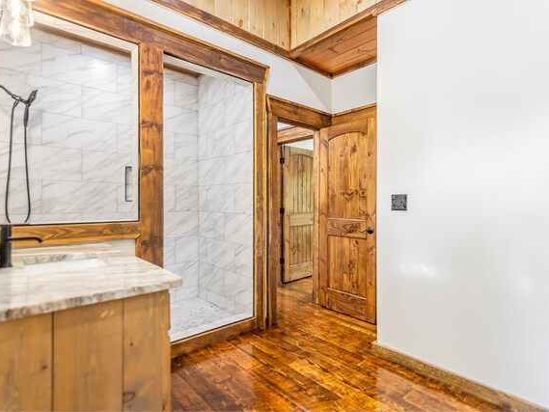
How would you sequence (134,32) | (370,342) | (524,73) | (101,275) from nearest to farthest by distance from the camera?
(101,275)
(524,73)
(134,32)
(370,342)

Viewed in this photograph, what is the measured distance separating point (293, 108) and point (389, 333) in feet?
7.15

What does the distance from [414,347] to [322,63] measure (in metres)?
2.75

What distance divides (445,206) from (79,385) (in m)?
2.07

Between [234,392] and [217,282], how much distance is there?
5.40 feet

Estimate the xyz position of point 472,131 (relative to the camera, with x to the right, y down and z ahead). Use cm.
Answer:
(122, -46, 190)

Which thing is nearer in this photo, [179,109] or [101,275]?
[101,275]

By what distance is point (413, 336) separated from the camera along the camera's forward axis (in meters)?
2.18

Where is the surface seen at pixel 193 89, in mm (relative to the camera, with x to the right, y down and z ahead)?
(-991, -1432, 3880)

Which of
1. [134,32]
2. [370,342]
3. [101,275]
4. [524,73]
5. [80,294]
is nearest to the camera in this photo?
[80,294]

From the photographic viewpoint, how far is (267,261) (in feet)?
9.68

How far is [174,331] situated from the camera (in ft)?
9.33

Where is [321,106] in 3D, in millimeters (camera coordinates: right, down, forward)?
(518, -1086, 3422)

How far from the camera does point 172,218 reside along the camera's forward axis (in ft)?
12.1

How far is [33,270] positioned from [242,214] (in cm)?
183

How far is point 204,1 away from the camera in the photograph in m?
2.52

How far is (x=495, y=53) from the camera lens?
1823 millimetres

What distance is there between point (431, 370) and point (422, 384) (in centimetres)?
14

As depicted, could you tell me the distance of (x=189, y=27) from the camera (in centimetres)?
243

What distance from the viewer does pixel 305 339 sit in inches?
105

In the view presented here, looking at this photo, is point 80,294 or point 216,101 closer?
point 80,294

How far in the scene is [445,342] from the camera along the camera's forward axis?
6.64 ft
